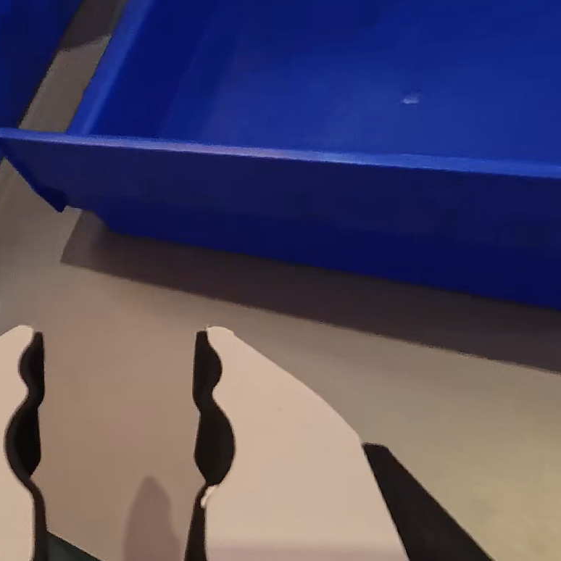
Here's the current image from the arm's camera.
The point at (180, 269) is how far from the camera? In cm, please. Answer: 30.7
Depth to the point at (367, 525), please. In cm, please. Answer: 8.0
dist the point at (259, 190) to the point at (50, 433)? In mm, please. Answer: 164
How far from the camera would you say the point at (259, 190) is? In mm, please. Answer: 222
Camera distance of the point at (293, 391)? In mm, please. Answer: 108
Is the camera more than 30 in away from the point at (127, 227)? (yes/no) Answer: no
